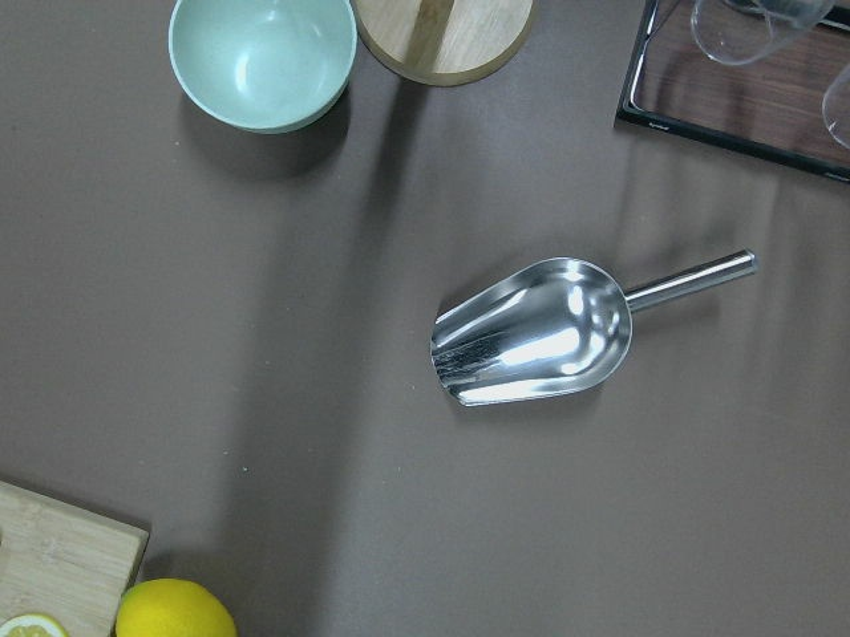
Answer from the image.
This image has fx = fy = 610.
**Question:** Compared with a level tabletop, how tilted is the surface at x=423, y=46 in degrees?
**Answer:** 3

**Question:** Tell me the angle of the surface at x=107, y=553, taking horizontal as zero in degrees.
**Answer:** 0

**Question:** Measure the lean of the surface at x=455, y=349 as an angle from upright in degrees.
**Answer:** 72

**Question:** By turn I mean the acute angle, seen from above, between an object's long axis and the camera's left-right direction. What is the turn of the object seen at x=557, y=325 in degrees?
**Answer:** 26

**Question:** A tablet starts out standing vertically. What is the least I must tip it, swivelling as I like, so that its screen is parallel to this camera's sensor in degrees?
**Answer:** 86

